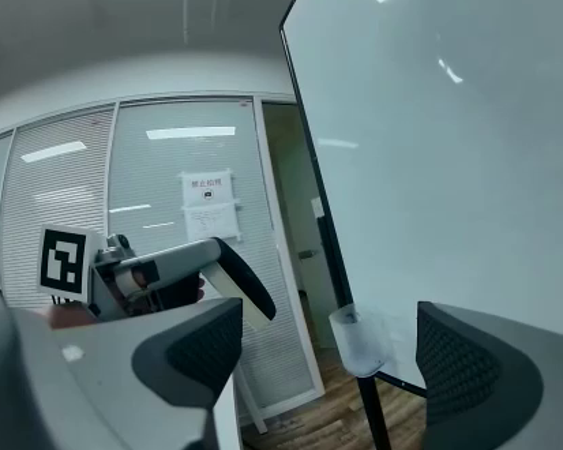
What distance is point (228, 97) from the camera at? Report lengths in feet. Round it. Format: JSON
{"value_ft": 5}
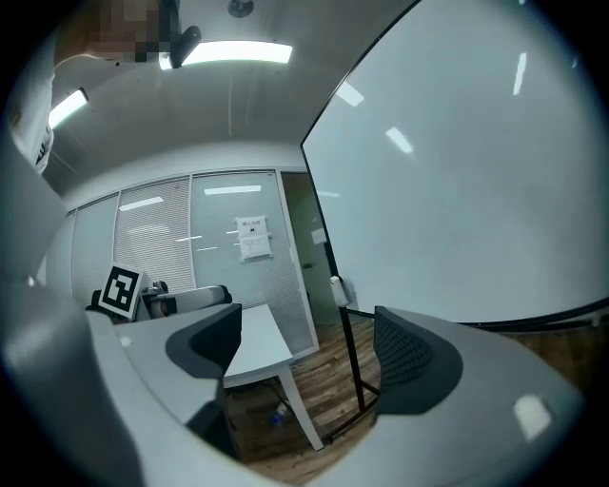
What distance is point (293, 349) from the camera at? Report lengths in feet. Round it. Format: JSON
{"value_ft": 5}
